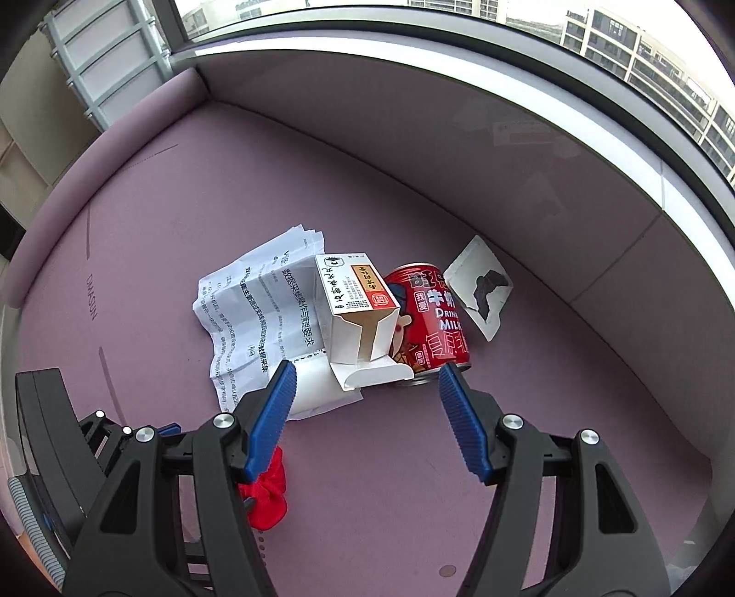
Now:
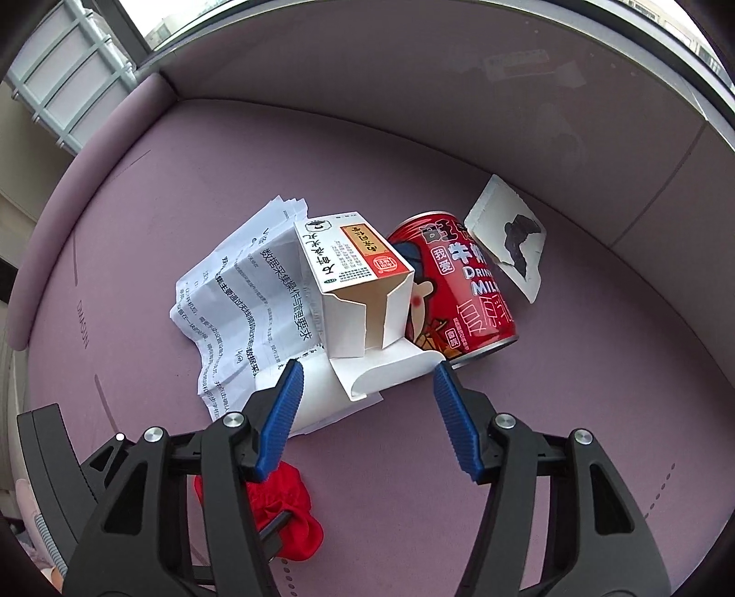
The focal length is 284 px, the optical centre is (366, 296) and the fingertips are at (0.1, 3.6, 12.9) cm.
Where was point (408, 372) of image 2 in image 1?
[387, 378]
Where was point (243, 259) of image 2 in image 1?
[266, 274]
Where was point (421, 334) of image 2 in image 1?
[398, 352]
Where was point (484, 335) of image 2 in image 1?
[443, 359]
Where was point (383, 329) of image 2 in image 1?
[372, 346]
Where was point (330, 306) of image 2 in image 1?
[337, 324]
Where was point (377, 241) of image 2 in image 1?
[377, 281]
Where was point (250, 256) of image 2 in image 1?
[273, 272]
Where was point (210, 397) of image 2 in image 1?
[220, 381]
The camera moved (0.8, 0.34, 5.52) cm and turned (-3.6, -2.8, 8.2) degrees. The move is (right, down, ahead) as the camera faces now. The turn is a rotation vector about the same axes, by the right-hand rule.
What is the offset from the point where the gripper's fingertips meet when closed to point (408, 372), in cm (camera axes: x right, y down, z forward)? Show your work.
In image 1: (387, 378)
Lens distortion: small
With the camera's turn undone = (387, 378) rotated by (3.6, 2.8, -8.2) degrees = (411, 355)
Parallax in y = 355 - 372 = -17 px
Pixels from centre = 355 - 296 = 59 px
Depth = (focal length * move down - pixels from centre * move ahead) / parallax = (284 * 0.34 - 59 * 5.52) / (-17) = (96.56 - 325.68) / (-17) = -229.12 / (-17) = 13.5 cm
Right of the camera = (x - centre x) * depth / focal length = (408 - 366) * 13.5 / 284 = 2.0 cm
Down from the camera = (y - centre y) * depth / focal length = (372 - 296) * 13.5 / 284 = 3.6 cm
Offset = (right, down, depth) - fingertips = (2.0, 3.6, 13.5) - (0.1, 3.6, 12.9) = (1.9, 0.0, 0.6) cm
Between the fingers? maybe
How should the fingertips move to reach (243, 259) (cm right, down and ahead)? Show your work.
In image 1: (266, 274)
Lens distortion: too large to triangulate
Depth by eye ≈ 18.5 cm
Right of the camera ≈ -8.7 cm
Down from the camera ≈ -2.6 cm
Offset = (right, down, depth) - fingertips = (-8.7, -2.6, 18.5) - (0.1, 3.6, 12.9) = (-8.8, -6.2, 5.6) cm
Between the fingers? no
